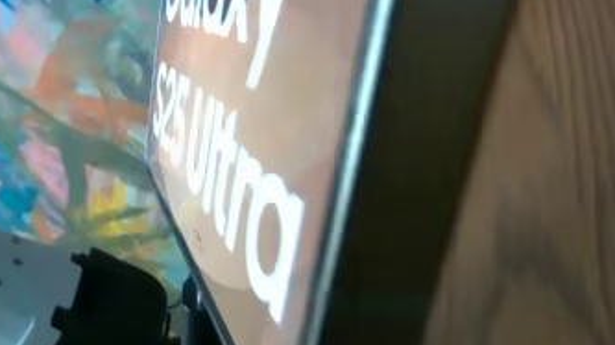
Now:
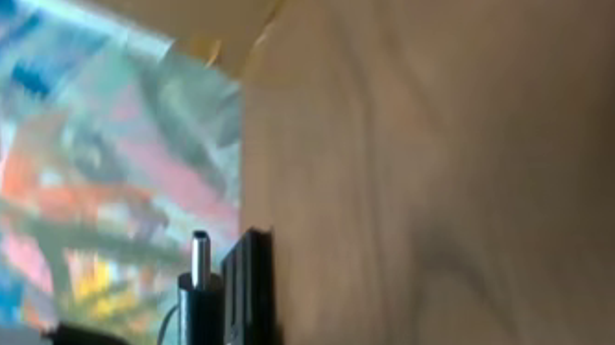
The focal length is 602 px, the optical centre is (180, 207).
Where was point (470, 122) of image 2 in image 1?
[598, 119]
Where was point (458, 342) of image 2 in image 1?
out of view
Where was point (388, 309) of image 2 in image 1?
[453, 304]
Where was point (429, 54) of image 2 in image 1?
[557, 32]
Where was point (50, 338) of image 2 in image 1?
[79, 264]
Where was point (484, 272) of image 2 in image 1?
[587, 290]
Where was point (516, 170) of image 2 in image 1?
out of view
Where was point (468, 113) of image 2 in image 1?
[597, 108]
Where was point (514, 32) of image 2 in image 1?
out of view
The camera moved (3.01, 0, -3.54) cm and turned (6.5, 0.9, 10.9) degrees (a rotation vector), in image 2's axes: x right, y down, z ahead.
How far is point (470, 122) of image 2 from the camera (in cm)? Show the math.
Match in image 1: (598, 119)
Lens distortion: small
With the camera's turn undone = (598, 119) rotated by (-6.5, -0.9, -10.9) degrees = (560, 114)
Parallax in x = 560 - 470 = 90 px
Pixels from centre = 560 - 180 = 380 px
Depth = (focal length · move right - pixels from centre · move ahead) / parallax = (602 · 3.01 - 380 · (-3.54)) / 90 = (1812.02 - (-1345.2)) / 90 = 3157.22 / 90 = 35.1 cm
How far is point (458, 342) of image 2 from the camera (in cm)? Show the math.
Match in image 1: out of view, so can't triangulate
Estimated depth ≈ 29.4 cm
